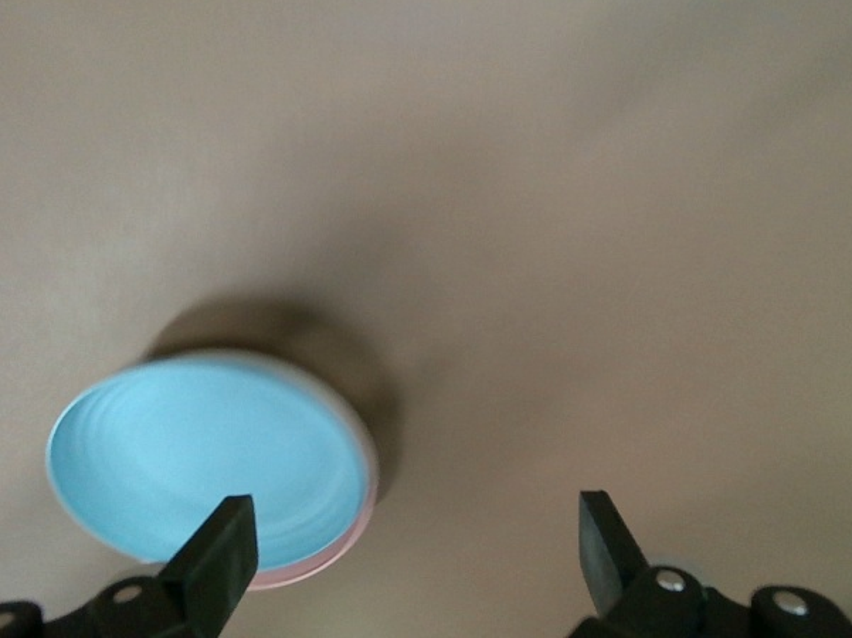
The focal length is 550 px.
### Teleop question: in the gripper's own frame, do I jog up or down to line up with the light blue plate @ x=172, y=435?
It's down.

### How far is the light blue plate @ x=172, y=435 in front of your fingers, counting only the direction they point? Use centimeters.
18.0 centimeters.

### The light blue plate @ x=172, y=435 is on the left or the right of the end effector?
Should be left.

